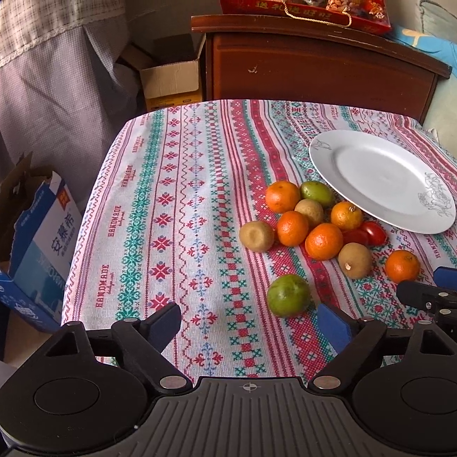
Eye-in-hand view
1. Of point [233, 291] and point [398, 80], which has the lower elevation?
Point [233, 291]
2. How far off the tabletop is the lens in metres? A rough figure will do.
0.17m
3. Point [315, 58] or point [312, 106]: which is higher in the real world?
Point [315, 58]
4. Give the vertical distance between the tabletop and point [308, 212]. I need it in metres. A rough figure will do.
0.02m
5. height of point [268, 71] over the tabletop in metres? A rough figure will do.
0.07m
